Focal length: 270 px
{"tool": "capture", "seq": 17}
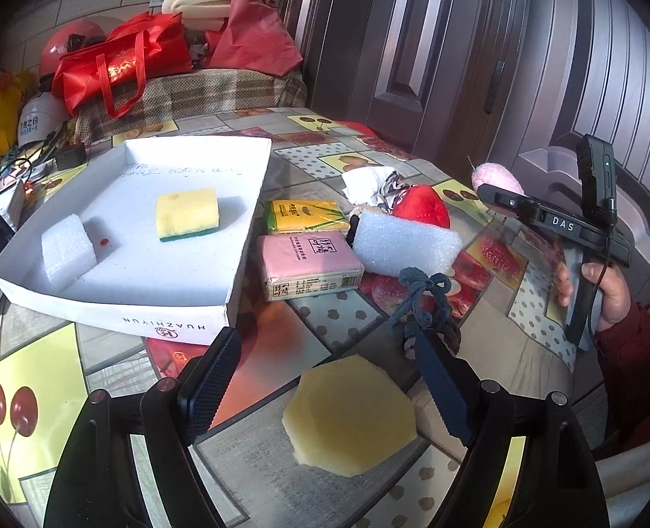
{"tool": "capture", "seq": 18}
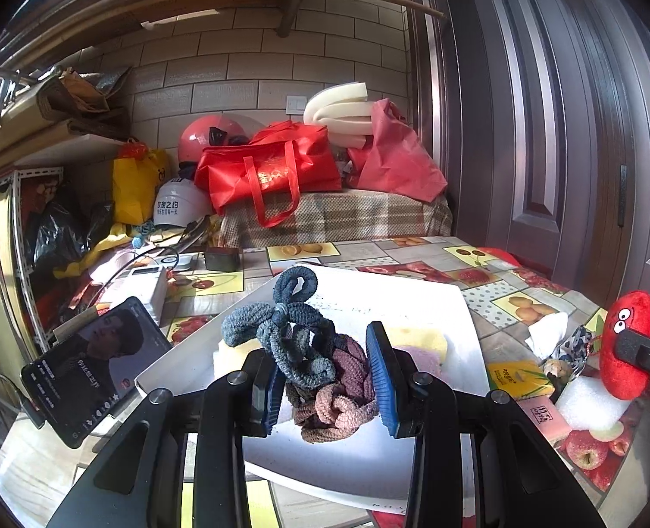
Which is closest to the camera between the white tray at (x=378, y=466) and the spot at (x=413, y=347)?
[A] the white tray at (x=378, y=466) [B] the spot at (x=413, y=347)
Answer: [A] the white tray at (x=378, y=466)
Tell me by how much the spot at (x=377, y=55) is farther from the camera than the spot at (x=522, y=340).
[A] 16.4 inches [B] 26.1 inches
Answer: [B] 26.1 inches
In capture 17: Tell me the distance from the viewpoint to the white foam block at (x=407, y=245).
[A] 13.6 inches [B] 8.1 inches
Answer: [B] 8.1 inches
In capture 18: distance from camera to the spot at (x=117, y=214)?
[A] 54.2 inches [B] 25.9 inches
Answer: [B] 25.9 inches
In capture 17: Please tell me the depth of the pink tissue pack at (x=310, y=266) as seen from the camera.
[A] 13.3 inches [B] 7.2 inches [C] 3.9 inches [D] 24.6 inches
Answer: [B] 7.2 inches
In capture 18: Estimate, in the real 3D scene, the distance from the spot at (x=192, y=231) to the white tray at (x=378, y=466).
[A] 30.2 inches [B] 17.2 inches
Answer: [A] 30.2 inches
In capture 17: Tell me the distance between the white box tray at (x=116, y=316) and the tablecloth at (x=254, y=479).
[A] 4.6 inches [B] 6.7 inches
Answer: [A] 4.6 inches
